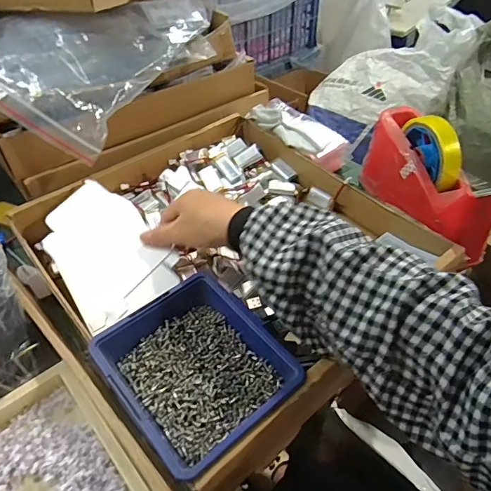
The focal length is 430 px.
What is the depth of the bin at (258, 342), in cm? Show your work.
Endpoints: (136, 310), (246, 433)
True size ≈ 14.0 cm
Apparent size = √((246 − 136)² + (433 − 310)²) = 165 px
Distance from the camera = focal length × true size / apparent size = 430 × 14.0 / 165 = 36.5 cm
